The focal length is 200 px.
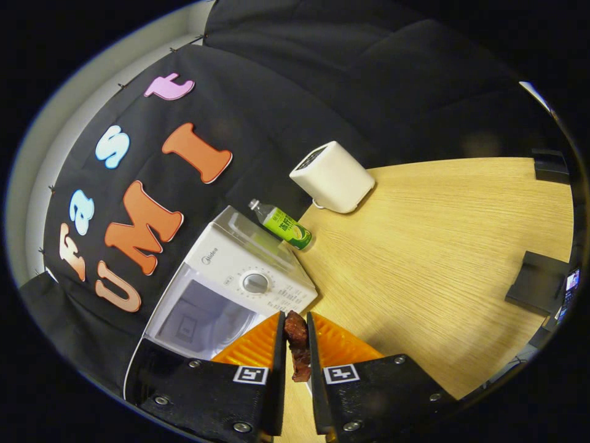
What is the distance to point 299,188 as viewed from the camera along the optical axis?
75.7 cm

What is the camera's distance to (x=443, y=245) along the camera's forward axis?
0.198 m

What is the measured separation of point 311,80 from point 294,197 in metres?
0.587

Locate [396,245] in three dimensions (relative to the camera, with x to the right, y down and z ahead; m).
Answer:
(0.156, 0.041, 0.273)

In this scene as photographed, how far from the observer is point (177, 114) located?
1.942ft

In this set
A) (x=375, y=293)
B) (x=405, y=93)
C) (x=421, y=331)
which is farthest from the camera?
(x=405, y=93)

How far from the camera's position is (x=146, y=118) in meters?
0.552

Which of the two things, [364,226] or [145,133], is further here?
[145,133]

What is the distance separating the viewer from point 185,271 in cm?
28.1

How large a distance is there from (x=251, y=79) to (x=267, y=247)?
81.9 cm

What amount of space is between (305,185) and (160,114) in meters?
0.735

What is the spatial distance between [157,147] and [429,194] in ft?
2.901

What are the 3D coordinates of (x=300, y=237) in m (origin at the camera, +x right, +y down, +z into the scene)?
(0.014, 0.044, 0.479)

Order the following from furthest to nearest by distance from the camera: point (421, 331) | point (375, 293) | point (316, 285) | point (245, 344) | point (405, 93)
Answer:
1. point (405, 93)
2. point (316, 285)
3. point (375, 293)
4. point (421, 331)
5. point (245, 344)

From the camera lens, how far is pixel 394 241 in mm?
280

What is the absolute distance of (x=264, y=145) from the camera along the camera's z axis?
0.699 m

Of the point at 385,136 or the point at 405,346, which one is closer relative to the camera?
the point at 405,346

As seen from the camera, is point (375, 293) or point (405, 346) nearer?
point (405, 346)

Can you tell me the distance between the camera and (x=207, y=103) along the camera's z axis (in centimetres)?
61.6

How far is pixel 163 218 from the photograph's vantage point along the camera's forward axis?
0.642m

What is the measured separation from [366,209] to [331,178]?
0.107m

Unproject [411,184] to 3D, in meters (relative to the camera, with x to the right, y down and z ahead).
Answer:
(0.225, -0.083, 0.327)

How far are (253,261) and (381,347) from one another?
0.222 metres
